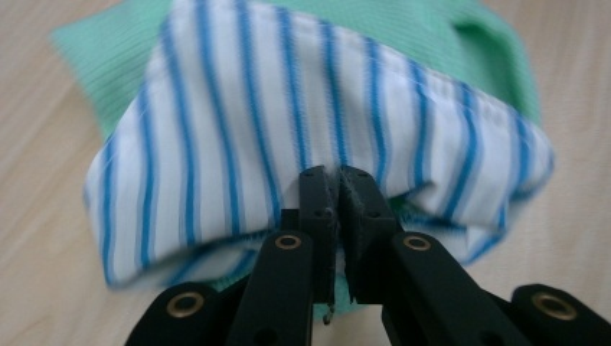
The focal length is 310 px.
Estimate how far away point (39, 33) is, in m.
0.160
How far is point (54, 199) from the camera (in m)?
0.132
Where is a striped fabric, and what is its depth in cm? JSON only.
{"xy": [277, 97], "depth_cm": 8.7}
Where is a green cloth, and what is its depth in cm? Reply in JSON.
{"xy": [448, 32], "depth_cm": 13.0}
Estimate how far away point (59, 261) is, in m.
0.124
